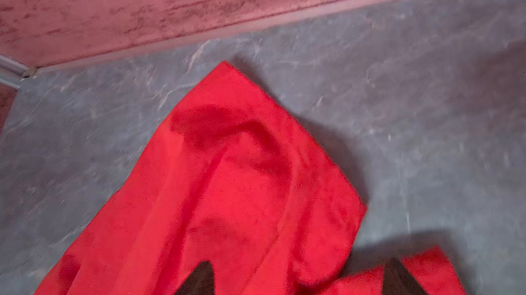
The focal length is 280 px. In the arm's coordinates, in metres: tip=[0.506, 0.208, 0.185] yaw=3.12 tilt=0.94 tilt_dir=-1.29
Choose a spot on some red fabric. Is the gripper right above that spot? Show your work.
Red fabric: pixel (234, 193)
Going straight down, the gripper lands at: (366, 261)
Gap right in the image ≈ -0.118 m
Gap up in the image ≈ 0.057 m
Image right, in the arm's axes = (cos(yaw), sin(yaw)) = (cos(3.12), sin(3.12)) = (-1.000, 0.022)
Image up, in the arm's axes = (-sin(yaw), cos(yaw)) = (-0.022, -1.000)
Move = gap right · image right + gap up · image up = -0.118 · (-1.000, 0.022) + 0.057 · (-0.022, -1.000) = (0.117, -0.060) m
New position = tip + move = (0.506, 0.208) + (0.117, -0.060) = (0.623, 0.148) m
Length of the move = √(0.117² + (-0.060)²) = 0.131 m
Lined up (within 0.02 m)? 0.131 ≥ 0.02, so no
